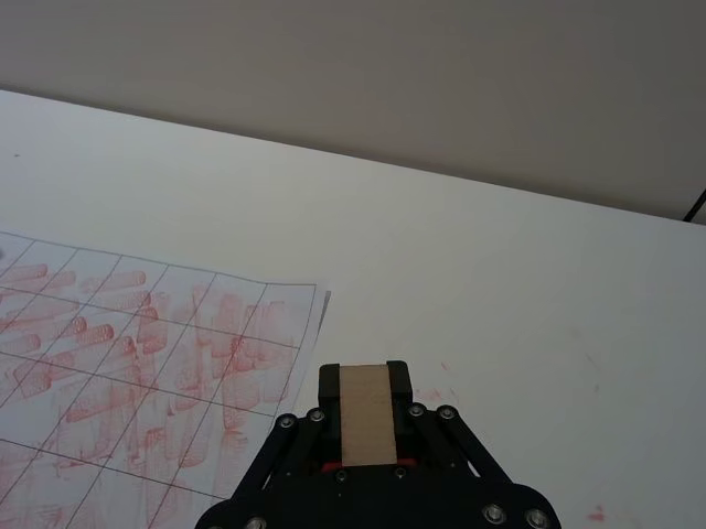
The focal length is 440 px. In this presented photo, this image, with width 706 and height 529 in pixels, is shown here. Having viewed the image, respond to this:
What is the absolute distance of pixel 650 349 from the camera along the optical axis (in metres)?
0.235

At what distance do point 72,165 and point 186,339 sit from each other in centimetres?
18.7

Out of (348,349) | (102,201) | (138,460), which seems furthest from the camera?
(102,201)

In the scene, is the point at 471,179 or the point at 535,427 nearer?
the point at 535,427

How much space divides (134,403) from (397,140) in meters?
0.243

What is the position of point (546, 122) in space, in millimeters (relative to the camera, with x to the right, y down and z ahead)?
(127, -95, 287)

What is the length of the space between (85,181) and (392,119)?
0.224 meters

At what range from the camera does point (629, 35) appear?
0.787 feet

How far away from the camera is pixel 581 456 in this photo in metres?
0.199

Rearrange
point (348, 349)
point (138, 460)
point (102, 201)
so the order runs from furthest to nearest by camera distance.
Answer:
point (102, 201) → point (348, 349) → point (138, 460)

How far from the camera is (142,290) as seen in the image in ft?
0.816

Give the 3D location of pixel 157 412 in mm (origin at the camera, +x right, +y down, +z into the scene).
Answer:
(-93, 70, 202)

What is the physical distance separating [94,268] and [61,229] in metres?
0.045

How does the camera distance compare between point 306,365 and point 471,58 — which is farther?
point 471,58

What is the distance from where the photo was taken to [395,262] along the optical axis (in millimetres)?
268

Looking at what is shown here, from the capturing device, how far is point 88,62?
35.3 cm

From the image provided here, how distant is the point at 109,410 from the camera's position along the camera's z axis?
7.94 inches

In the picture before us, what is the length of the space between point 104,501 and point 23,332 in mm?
109

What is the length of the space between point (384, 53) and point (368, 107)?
4.0 centimetres

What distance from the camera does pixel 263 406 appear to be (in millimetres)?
207

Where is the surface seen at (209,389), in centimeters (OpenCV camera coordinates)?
(-7.2, 6.1, 21.1)

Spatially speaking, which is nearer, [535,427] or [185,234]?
[535,427]

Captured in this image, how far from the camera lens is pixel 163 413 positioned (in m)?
0.202
